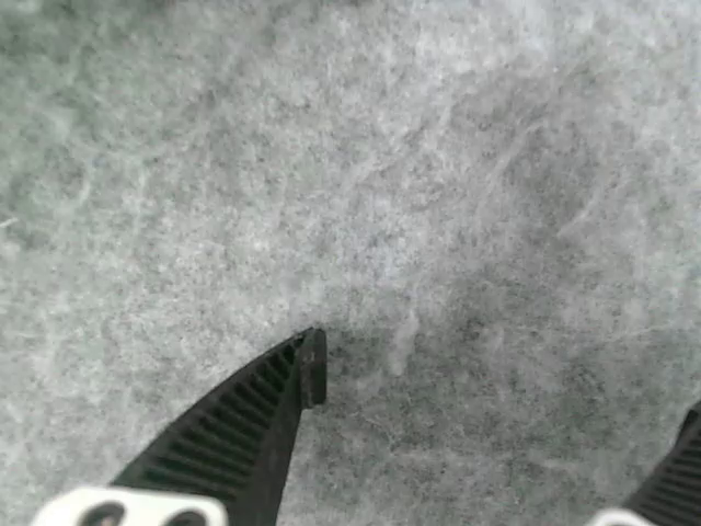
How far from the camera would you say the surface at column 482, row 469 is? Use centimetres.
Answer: 13.3 centimetres
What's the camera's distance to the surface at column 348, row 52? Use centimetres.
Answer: 12.0 centimetres
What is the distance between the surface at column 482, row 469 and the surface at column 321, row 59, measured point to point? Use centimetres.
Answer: 11.3 centimetres
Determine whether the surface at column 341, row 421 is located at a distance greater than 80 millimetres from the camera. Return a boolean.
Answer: true
